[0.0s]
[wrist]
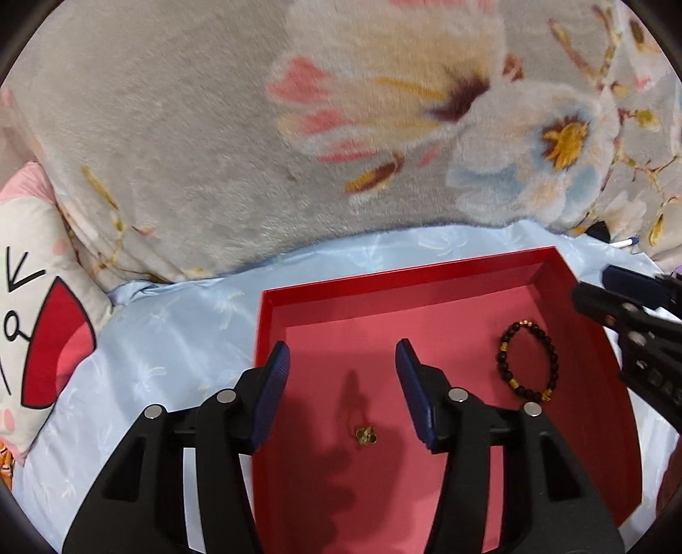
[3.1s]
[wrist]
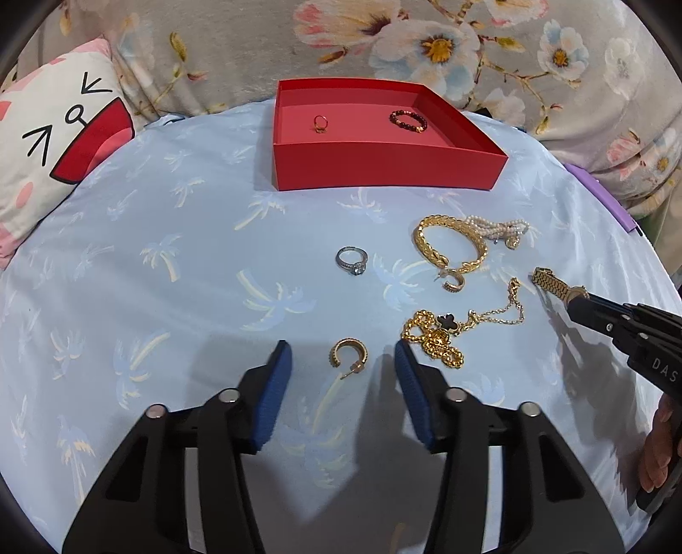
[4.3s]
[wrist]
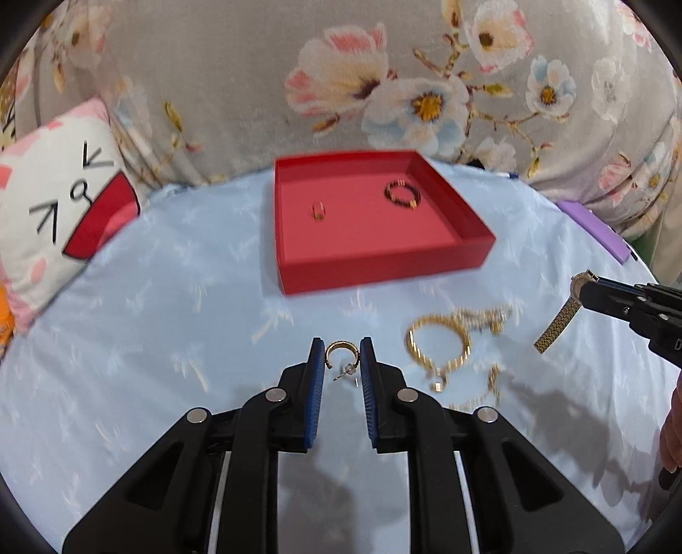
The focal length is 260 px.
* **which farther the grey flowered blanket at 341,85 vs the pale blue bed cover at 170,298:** grey flowered blanket
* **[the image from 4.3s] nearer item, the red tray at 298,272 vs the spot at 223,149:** red tray at 298,272
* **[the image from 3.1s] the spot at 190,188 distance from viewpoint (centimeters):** 22.3
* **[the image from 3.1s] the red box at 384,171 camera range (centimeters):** 22.0
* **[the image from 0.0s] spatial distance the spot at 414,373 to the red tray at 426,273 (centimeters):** 10.0
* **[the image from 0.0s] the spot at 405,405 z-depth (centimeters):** 15.8
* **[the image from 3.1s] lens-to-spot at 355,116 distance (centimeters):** 33.3
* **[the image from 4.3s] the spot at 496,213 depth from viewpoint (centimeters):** 38.0
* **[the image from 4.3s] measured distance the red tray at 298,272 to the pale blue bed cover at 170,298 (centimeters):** 15.6
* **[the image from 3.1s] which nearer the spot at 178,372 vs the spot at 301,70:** spot at 178,372
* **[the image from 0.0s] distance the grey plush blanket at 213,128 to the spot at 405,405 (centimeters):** 24.8
